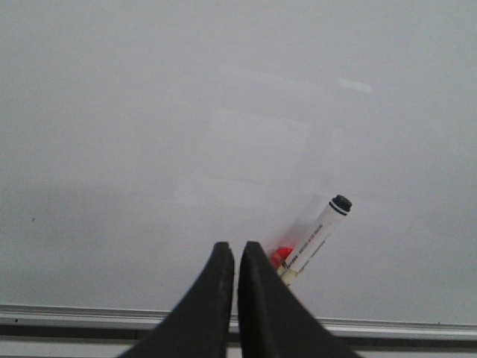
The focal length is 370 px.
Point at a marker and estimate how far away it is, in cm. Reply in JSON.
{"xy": [337, 209], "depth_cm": 25.7}
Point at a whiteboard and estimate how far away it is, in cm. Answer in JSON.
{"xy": [169, 128], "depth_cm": 24.4}
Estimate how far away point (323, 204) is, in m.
0.288
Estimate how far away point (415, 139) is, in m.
0.272
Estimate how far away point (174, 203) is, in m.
0.269
